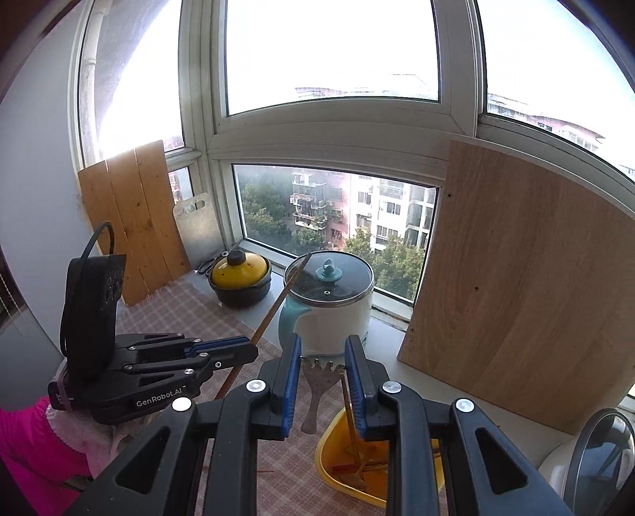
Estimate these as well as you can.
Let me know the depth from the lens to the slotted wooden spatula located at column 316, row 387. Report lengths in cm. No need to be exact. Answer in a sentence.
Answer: That's 13 centimetres.
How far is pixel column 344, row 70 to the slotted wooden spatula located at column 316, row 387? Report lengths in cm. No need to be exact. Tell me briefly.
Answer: roughly 51 centimetres
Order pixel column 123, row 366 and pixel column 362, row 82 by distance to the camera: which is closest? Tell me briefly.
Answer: Pixel column 123, row 366, by the look of it.
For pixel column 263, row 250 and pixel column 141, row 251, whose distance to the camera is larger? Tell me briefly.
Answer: Looks like pixel column 263, row 250.
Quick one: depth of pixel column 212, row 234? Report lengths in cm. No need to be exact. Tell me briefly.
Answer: Estimated at 78 centimetres.
